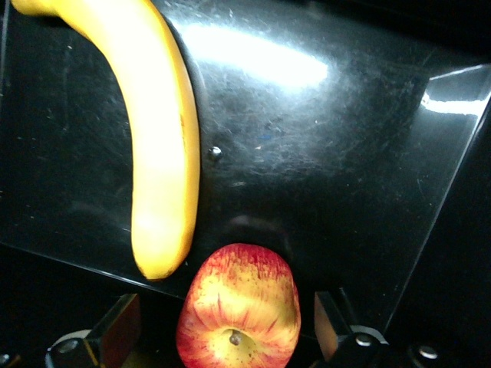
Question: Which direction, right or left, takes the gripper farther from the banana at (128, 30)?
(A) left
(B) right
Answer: (B) right

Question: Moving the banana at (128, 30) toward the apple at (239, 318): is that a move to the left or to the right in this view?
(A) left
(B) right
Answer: (B) right

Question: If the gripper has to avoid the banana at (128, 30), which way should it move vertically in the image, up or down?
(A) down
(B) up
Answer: (A) down

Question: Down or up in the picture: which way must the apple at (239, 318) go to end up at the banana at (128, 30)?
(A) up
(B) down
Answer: (A) up

